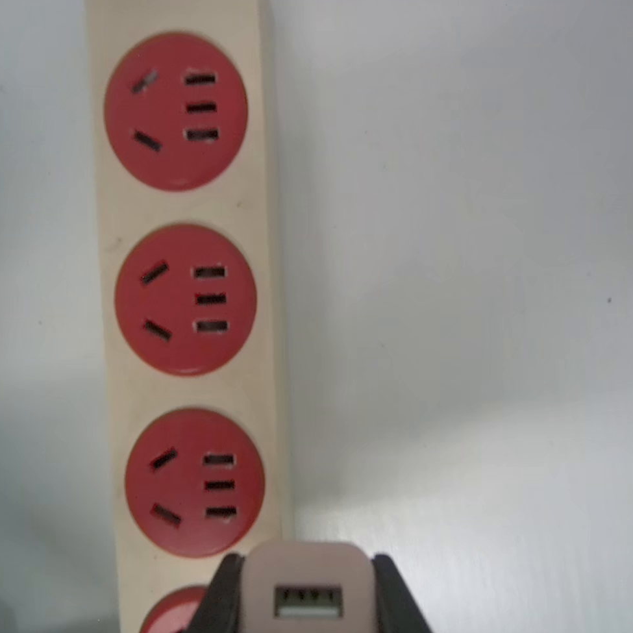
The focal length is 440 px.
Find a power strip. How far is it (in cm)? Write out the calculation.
Pixel: (179, 20)
Edges: (105, 329), (280, 320)
Apparent span = sqrt((280 - 105)**2 + (329 - 320)**2) = 175 px
True span ~ 4.7 cm
Depth = focal length * true span / apparent span = 440 * 4.7 / 175 = 11.8 cm
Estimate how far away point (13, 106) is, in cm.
14.4
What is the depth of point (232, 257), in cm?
11.2
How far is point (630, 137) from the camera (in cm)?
13.6
